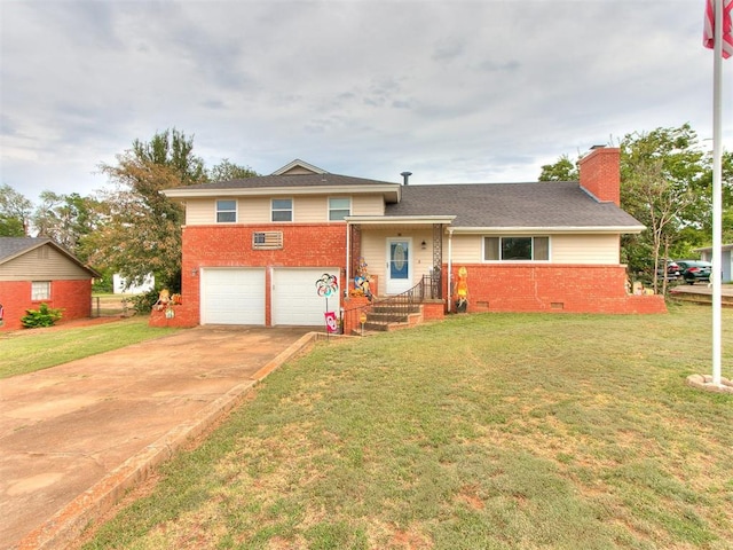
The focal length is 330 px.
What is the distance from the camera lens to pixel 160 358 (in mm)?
7480

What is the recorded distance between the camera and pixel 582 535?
205 centimetres

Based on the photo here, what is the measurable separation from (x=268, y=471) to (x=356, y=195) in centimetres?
1086

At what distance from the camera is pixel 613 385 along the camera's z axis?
15.3ft

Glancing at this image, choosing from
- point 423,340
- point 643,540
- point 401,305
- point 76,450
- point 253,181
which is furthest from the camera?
point 253,181

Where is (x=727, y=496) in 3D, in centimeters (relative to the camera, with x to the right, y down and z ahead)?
(261, 160, 241)

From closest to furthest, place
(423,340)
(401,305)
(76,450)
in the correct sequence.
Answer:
1. (76,450)
2. (423,340)
3. (401,305)

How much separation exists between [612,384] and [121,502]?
5.74 metres

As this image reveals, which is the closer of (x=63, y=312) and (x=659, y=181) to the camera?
(x=659, y=181)

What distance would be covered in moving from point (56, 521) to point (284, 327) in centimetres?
1031

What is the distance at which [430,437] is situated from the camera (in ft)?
11.0

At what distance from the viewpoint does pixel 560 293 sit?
473 inches

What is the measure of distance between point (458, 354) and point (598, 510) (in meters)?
4.24

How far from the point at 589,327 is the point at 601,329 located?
344mm

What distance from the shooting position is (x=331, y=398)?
14.7 ft

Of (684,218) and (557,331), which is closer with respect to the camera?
(557,331)

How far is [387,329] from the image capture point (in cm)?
960

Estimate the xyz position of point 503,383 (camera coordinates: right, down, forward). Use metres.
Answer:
(1.99, 1.58, 4.85)

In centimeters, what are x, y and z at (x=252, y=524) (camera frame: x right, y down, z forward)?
(-76, 167, 223)

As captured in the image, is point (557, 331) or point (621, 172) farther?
point (621, 172)

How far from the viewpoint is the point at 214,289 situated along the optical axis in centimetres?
1319

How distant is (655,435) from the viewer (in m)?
3.27

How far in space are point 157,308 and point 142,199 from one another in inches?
374
